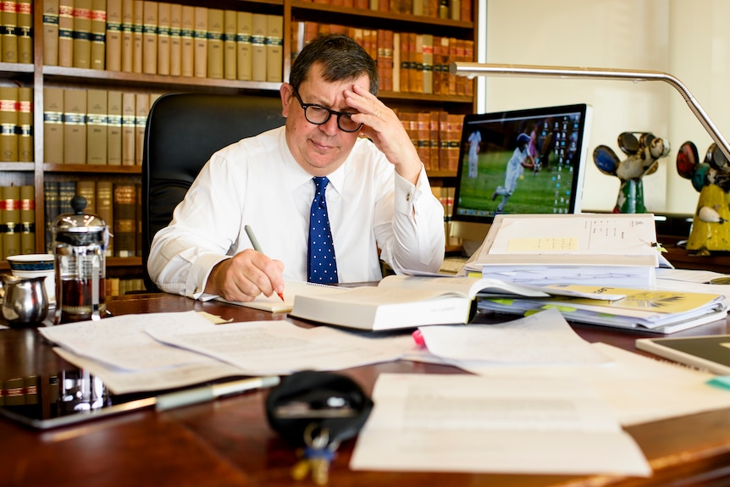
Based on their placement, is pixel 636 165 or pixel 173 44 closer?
pixel 636 165

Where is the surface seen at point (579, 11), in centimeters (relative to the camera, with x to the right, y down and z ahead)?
(106, -114, 347)

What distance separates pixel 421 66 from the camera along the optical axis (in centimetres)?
370

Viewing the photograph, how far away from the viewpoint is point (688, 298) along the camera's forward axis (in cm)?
110

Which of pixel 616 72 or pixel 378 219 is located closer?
pixel 616 72

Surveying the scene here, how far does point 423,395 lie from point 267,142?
143 centimetres

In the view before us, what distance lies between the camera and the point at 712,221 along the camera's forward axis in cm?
203

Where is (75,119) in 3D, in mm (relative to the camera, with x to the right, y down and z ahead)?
(-1224, -523, 2980)

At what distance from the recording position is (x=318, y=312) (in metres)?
1.02

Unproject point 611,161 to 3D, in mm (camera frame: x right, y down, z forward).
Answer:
(869, -290, 2488)

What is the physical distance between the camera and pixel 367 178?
6.68 ft

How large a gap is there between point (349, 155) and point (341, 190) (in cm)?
11

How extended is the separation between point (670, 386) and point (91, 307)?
0.82m

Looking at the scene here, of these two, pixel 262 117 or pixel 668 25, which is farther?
pixel 668 25

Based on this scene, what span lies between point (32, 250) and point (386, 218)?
1.69 m

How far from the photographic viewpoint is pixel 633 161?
2400 mm

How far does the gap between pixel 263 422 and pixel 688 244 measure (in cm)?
187

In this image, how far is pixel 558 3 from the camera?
3.58 m

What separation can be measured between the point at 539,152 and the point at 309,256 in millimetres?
718

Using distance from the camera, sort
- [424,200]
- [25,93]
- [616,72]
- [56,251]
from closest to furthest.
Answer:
1. [56,251]
2. [616,72]
3. [424,200]
4. [25,93]

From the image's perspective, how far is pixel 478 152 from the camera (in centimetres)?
224

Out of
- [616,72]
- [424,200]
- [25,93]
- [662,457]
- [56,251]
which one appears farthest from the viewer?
[25,93]

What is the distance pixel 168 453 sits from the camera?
0.51 metres
